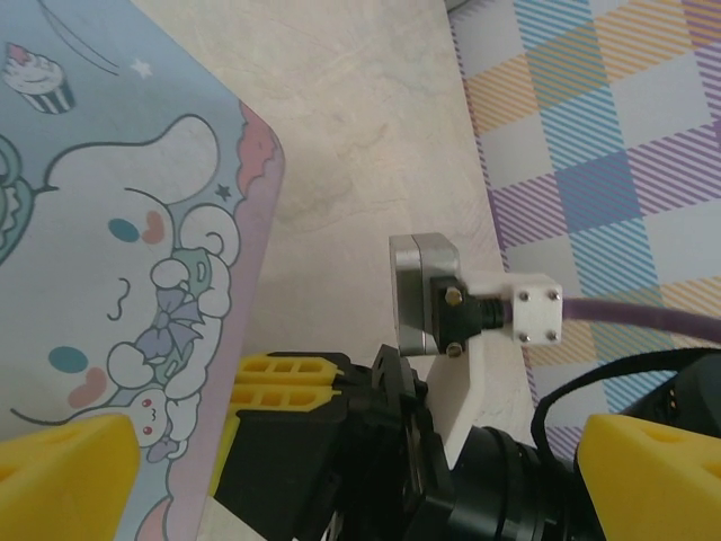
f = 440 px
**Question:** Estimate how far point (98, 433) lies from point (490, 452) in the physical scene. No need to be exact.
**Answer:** 0.14 m.

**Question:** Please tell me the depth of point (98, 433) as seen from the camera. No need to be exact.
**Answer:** 0.08 m.

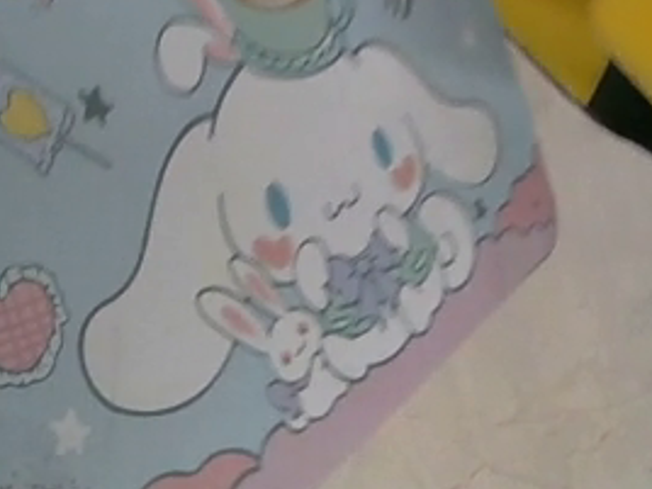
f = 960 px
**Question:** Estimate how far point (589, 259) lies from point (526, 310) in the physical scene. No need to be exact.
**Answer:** 0.07 m.

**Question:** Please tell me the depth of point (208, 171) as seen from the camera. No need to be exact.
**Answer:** 0.15 m.

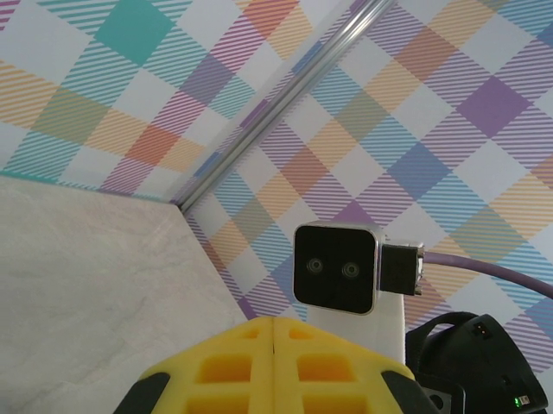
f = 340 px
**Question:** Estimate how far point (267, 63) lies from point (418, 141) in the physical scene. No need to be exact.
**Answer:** 0.35 m.

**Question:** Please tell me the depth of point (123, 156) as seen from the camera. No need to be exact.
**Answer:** 0.67 m.

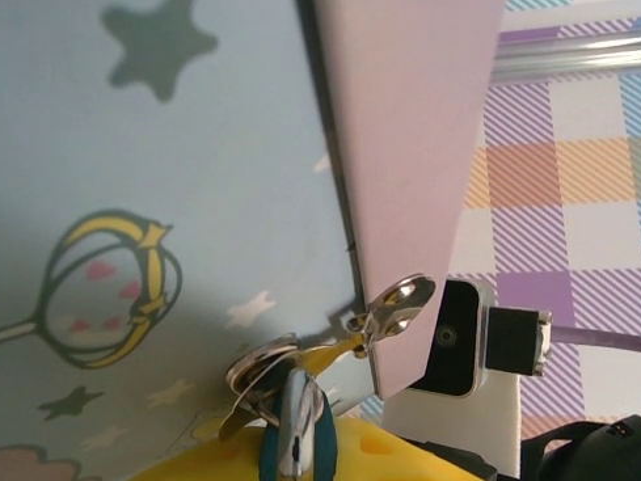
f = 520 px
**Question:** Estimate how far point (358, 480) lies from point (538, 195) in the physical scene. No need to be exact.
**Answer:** 0.69 m.

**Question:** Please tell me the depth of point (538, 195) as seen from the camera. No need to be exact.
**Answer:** 0.69 m.

